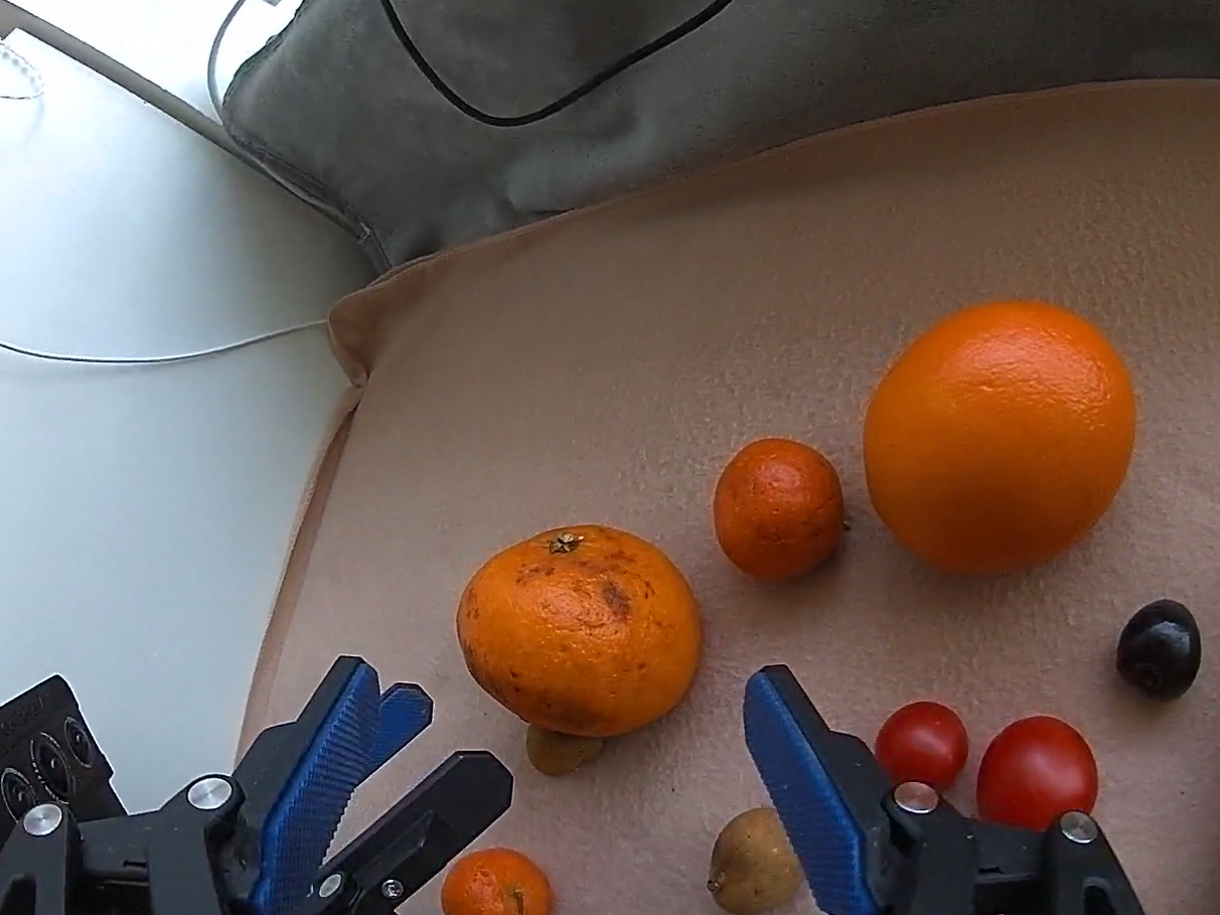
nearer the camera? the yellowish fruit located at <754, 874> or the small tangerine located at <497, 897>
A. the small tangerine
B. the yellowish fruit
B.
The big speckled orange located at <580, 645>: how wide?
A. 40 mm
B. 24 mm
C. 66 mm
C.
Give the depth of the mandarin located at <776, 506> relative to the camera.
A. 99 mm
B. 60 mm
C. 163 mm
C.
